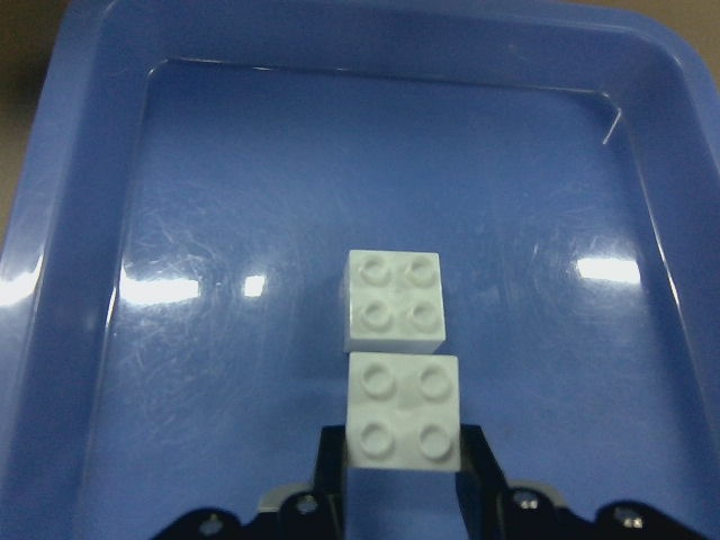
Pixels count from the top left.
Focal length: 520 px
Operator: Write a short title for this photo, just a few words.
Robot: Gripper Holding a White Block
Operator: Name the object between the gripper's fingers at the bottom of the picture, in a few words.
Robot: A white toy block
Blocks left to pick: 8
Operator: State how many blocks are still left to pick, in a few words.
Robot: 8 blocks
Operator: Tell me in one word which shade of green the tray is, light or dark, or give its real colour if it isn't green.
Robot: Blue
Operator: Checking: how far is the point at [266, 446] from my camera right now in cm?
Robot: 17.0 cm.
